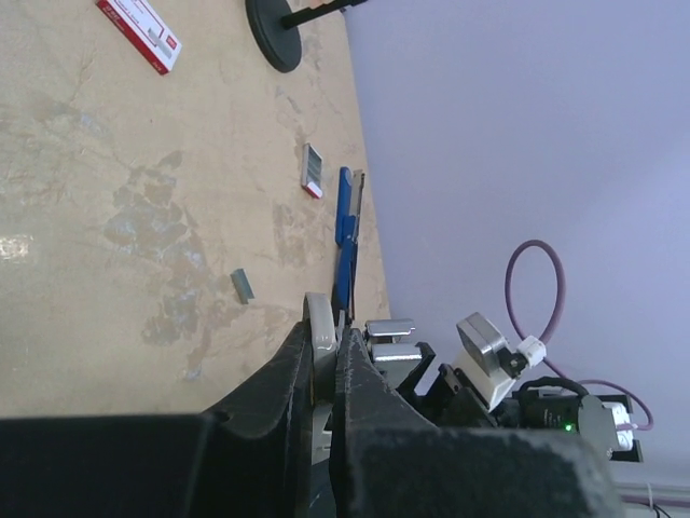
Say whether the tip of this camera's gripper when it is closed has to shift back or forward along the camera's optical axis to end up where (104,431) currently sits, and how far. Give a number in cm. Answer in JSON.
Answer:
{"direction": "back", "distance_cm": 11.6}

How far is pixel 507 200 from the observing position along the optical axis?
803mm

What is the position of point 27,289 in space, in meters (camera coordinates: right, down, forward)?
(-0.195, 0.016, 0.250)

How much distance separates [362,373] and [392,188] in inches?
32.06

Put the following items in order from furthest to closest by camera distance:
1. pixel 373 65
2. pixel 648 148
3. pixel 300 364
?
pixel 373 65 > pixel 648 148 > pixel 300 364

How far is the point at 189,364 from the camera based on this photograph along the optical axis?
35.9cm

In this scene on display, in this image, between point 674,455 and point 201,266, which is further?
point 674,455

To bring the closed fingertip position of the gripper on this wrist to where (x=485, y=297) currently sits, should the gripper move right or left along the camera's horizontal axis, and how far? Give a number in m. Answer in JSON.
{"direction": "right", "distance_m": 0.273}

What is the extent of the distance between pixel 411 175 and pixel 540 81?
0.291 m

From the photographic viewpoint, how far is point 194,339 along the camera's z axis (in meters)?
0.368

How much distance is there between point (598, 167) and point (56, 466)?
34.12 inches

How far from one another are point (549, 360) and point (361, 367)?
806 millimetres

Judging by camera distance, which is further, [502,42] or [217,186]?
[502,42]

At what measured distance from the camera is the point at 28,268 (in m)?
0.252

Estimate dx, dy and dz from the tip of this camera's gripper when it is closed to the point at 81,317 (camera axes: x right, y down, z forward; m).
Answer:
(-0.172, 0.012, 0.129)

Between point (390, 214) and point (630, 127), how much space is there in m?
0.454

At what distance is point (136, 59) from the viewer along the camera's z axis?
0.348 meters

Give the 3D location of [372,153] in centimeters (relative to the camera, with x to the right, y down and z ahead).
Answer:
(4.4, -23.2, 89.7)

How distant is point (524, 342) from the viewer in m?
0.346

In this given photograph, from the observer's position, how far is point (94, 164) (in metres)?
0.301

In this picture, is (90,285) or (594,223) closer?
(90,285)

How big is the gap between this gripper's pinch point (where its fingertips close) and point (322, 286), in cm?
46.5

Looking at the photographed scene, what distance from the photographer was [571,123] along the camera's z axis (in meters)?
0.752

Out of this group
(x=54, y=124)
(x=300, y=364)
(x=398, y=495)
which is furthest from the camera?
(x=54, y=124)

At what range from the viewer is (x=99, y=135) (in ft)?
1.010

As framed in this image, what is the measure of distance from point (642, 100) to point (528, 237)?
0.292m

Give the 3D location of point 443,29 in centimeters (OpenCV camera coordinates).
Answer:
(18.2, -46.2, 82.7)
